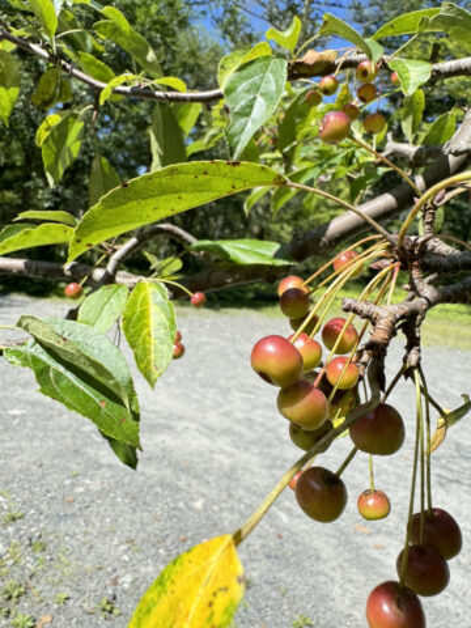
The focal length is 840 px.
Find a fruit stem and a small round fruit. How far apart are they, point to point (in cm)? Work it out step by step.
Fruit stem: at (412, 484), depth ≈ 19.7 cm
Small round fruit: at (321, 495), depth ≈ 20.4 cm
Offset in the image plane ≈ 2.1 cm
Depth offset = 20.4 - 19.7 = 0.7 cm
Straight-line distance = √(offset in the image plane² + depth offset²) = √(2.1² + 0.7²) = 2.2 cm
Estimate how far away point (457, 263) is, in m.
0.22
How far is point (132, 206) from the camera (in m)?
0.19
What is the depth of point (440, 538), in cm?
20.9
